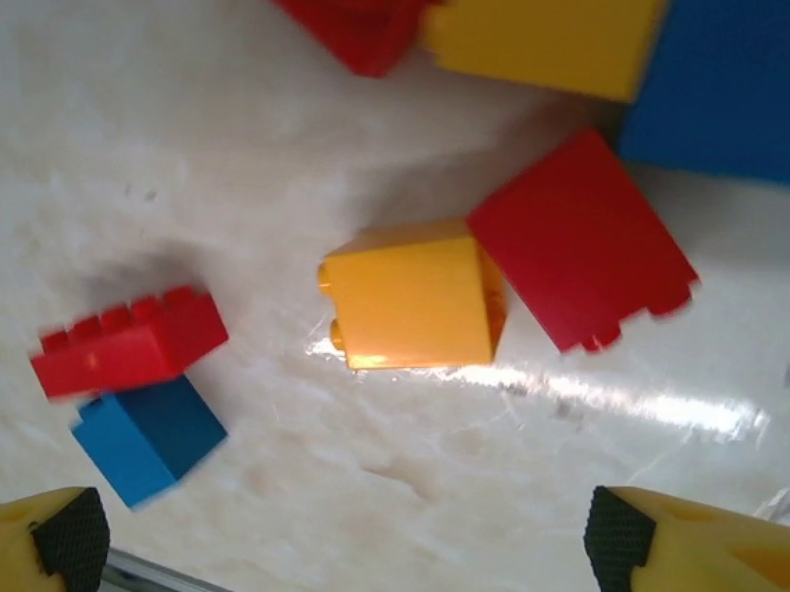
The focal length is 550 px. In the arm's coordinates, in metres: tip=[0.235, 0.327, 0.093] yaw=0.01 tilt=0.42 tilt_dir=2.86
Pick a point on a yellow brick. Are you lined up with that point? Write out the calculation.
Yellow brick: at (569, 29)
Going straight down, the gripper lands at: (454, 341)
Error right in the image ~ 0.024 m
Error up in the image ~ 0.080 m
Image right, in the arm's axes = (cos(yaw), sin(yaw)) = (cos(0.01), sin(0.01)) = (1.000, 0.010)
Image up, in the arm's axes = (-sin(yaw), cos(yaw)) = (-0.010, 1.000)
Move = error right * image right + error up * image up = 0.024 * (1.000, 0.010) + 0.080 * (-0.010, 1.000) = (0.023, 0.080) m
Target = tip + move = (0.235, 0.327) + (0.023, 0.080) = (0.258, 0.407) m
Length of the move = sqrt(0.023**2 + 0.080**2) = 0.083 m
Lined up (within 0.02 m)? 0.083 >= 0.02, so no
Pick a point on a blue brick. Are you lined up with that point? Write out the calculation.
Blue brick: at (148, 434)
Going straight down, the gripper lands at: (454, 341)
Error right in the image ~ -0.095 m
Error up in the image ~ -0.038 m
Image right, in the arm's axes = (cos(yaw), sin(yaw)) = (cos(0.01), sin(0.01)) = (1.000, 0.010)
Image up, in the arm's axes = (-sin(yaw), cos(yaw)) = (-0.010, 1.000)
Move = error right * image right + error up * image up = -0.095 * (1.000, 0.010) + (-0.038) * (-0.010, 1.000) = (-0.095, -0.039) m
Target = tip + move = (0.235, 0.327) + (-0.095, -0.039) = (0.140, 0.288) m
Length of the move = sqrt((-0.095)**2 + (-0.039)**2) = 0.103 m
Lined up (within 0.02 m)? 0.103 >= 0.02, so no
